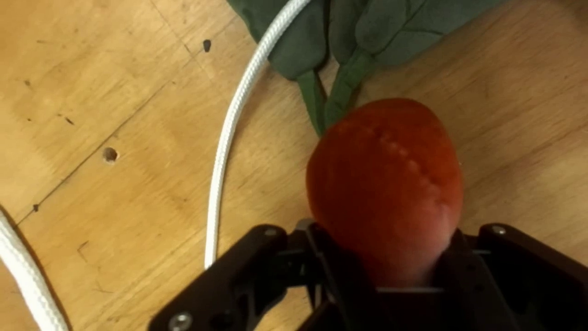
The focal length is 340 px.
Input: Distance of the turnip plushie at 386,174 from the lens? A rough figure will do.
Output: 113 mm
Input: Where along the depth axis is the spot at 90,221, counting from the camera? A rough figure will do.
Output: 215 mm
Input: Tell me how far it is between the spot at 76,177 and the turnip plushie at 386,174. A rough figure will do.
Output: 196 mm
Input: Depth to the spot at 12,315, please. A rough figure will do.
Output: 241 mm
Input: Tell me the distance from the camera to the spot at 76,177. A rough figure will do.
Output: 213 mm
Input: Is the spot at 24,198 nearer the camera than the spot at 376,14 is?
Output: No
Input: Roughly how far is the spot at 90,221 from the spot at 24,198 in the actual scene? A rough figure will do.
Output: 52 mm
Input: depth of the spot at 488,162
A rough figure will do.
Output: 161 mm
